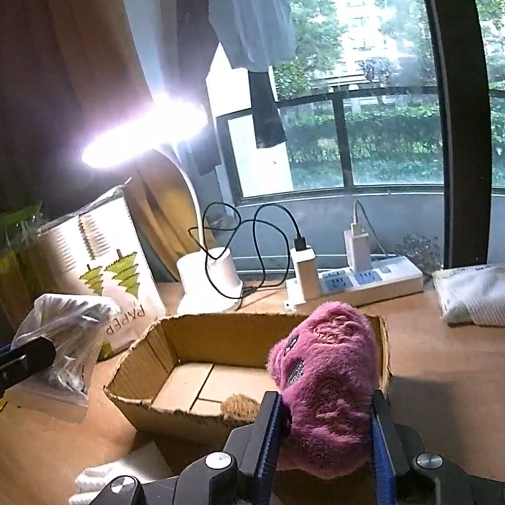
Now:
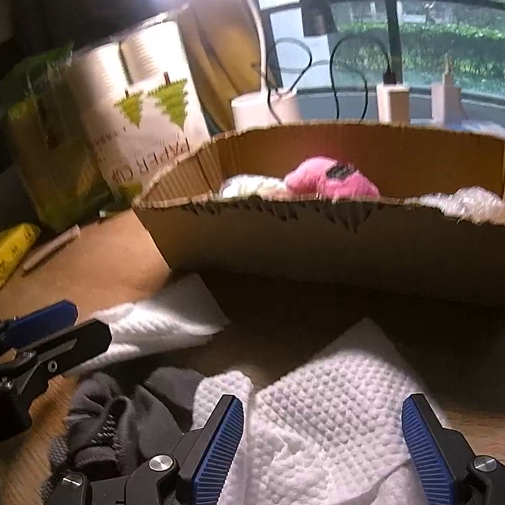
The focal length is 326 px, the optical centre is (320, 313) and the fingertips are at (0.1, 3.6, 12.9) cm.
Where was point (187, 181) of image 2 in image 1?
[142, 361]
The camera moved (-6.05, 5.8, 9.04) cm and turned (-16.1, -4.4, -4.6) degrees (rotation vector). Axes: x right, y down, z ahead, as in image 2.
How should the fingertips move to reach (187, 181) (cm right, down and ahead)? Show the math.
Match in image 1: (142, 361)
Lens distortion: too large to triangulate
Estimated depth ~ 24.5 cm
Right of the camera ~ -11.3 cm
Down from the camera ~ -11.3 cm
Offset = (right, down, depth) - fingertips = (-11.3, -11.3, 24.5) - (0.1, 3.6, 12.9) = (-11.4, -14.9, 11.6) cm
Between the fingers? no
